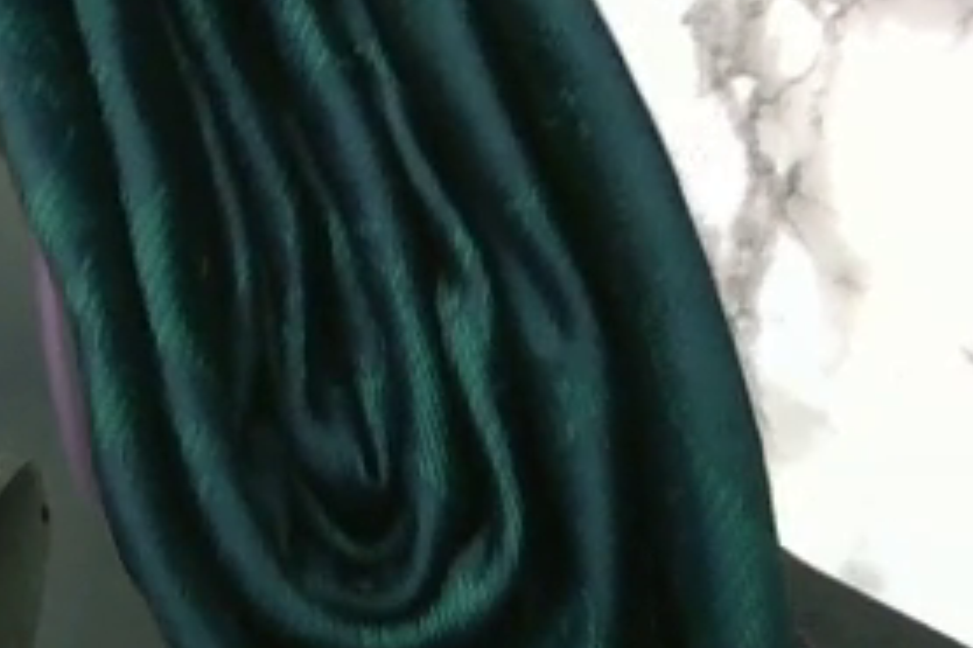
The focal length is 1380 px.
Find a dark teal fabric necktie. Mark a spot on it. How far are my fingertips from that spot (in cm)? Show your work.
Where the fingertips would meet: pixel (324, 483), depth: about 14.9 cm
Dark teal fabric necktie: pixel (428, 443), depth: about 9.3 cm
Forward = object depth - fingertip depth = 9.3 - 14.9 = -5.6 cm
Right of the fingertips: about 0.9 cm
Down from the fingertips: about -1.0 cm
Total distance = sqrt(forward^2 + right^2 + down^2) = sqrt((-5.6)^2 + 0.9^2 + (-1.0)^2) = 5.8 cm
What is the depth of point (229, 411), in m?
0.094
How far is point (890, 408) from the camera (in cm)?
43.1
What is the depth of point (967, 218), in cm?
44.9
